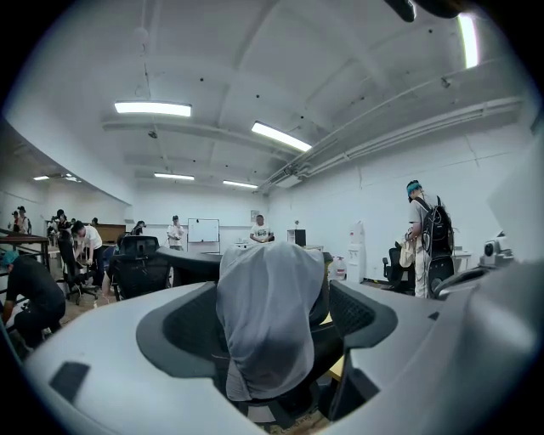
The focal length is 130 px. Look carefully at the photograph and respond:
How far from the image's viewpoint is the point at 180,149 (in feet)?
9.70

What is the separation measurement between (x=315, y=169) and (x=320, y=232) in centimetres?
182.1

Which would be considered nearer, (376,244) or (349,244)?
(376,244)

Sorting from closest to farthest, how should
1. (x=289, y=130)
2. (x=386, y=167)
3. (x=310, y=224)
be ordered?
(x=386, y=167), (x=289, y=130), (x=310, y=224)

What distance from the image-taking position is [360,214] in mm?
2744

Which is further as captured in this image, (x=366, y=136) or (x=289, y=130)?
(x=289, y=130)

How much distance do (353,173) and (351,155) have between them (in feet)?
1.91

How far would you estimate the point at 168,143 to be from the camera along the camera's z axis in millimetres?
2622

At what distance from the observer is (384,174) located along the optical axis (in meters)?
2.25

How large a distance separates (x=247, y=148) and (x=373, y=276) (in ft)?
15.23

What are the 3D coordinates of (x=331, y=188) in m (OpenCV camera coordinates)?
(1.639, -0.860, 3.448)

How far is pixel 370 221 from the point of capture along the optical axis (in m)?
2.55

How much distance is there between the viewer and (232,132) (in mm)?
2680

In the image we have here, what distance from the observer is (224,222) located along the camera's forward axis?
5.03 meters

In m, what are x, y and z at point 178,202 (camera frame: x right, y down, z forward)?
(-3.482, -0.573, 4.086)

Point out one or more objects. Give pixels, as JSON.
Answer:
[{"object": "grey clothing", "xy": [267, 289]}]

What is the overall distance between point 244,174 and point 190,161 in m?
1.98

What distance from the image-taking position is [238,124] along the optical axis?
2.60m
